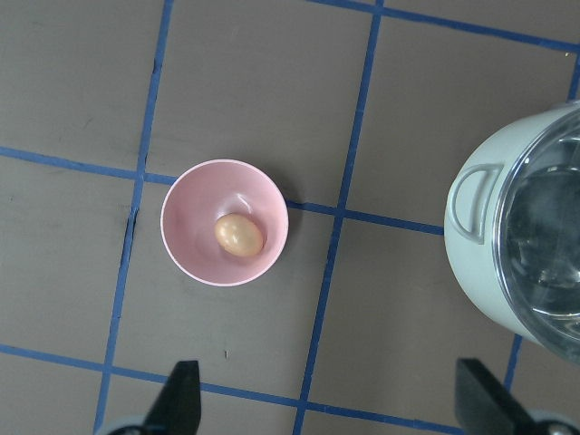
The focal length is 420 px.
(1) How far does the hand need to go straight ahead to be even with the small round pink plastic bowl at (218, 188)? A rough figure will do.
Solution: roughly 33 cm
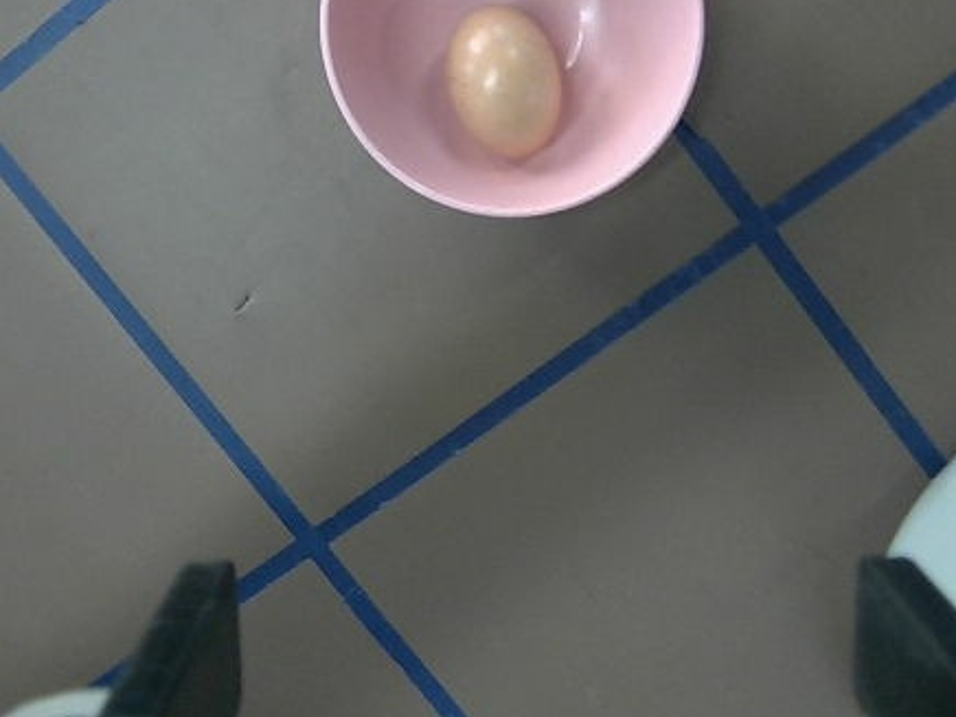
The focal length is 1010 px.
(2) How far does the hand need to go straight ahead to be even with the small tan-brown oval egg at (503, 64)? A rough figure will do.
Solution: roughly 23 cm
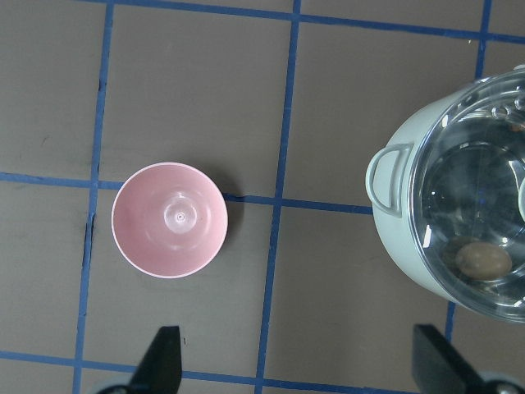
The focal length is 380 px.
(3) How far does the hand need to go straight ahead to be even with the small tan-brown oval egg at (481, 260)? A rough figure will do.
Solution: roughly 27 cm
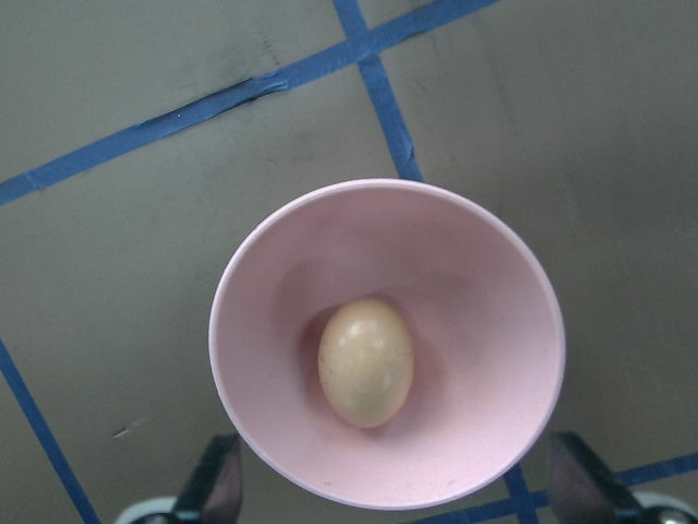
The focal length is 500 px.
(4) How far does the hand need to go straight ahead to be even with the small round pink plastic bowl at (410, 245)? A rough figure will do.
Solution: roughly 7 cm
